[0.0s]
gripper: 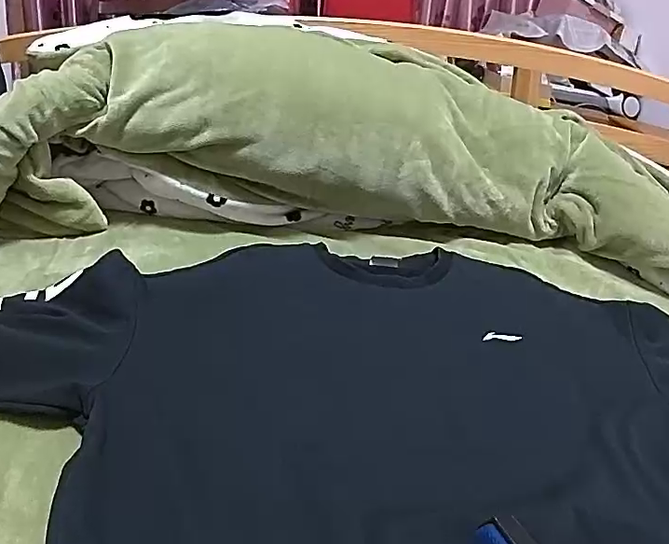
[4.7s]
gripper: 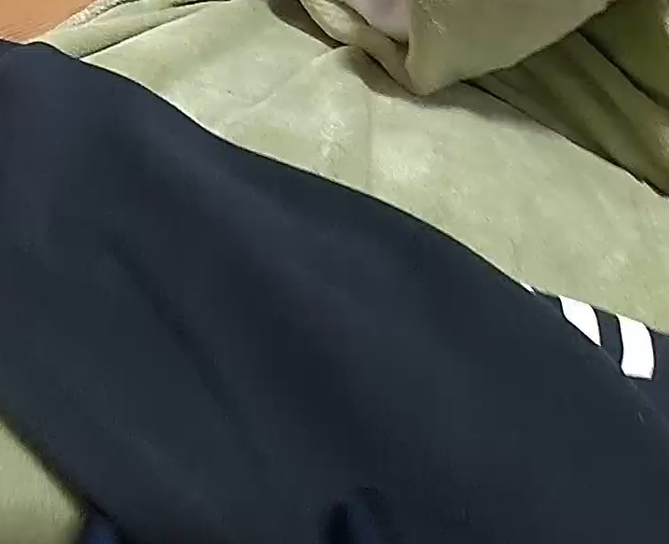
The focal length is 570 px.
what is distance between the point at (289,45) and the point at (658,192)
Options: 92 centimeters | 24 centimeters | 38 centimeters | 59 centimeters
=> 24 centimeters
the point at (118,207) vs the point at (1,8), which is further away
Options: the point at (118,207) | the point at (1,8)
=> the point at (1,8)
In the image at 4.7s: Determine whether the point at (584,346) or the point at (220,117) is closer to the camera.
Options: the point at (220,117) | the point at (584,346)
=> the point at (584,346)
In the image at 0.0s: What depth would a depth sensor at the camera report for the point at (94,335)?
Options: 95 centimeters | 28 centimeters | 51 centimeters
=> 51 centimeters
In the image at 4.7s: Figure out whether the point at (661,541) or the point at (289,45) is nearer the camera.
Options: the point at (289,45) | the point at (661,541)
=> the point at (661,541)
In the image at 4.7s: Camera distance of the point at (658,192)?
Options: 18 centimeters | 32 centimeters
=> 32 centimeters
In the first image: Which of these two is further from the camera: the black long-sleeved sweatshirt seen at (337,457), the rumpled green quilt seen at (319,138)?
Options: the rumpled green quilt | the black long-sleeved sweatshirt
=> the rumpled green quilt
